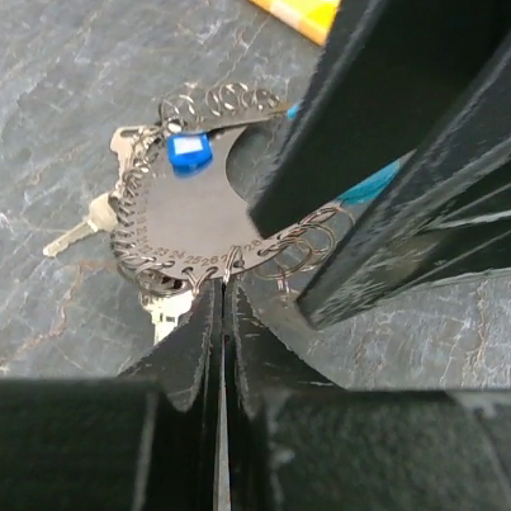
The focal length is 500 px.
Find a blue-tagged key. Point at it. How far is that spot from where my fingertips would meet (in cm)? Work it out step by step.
Where the fingertips would meet: pixel (226, 293), depth: about 14.9 cm
Blue-tagged key: pixel (189, 150), depth: about 27.6 cm
Ahead = object depth - fingertip depth = 27.6 - 14.9 = 12.7 cm
Right of the fingertips: about -2.2 cm
Down from the fingertips: about -6.3 cm
Straight-line distance = sqrt(ahead^2 + right^2 + down^2) = sqrt(12.7^2 + (-2.2)^2 + (-6.3)^2) = 14.3 cm
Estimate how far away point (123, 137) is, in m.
0.30
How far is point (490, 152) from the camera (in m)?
0.09
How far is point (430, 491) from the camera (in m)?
0.03
